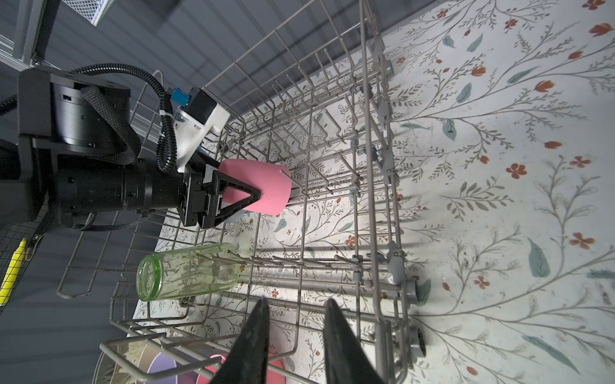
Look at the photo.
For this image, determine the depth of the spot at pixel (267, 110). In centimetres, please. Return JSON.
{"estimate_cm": 60.9}
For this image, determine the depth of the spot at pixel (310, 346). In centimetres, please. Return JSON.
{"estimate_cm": 31.0}
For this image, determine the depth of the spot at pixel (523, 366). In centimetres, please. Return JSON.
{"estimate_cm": 19.3}
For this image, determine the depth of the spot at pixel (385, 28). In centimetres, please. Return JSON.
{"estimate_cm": 46.8}
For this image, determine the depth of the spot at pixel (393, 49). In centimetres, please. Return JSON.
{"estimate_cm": 41.3}
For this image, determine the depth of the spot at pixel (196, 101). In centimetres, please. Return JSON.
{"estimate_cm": 24.4}
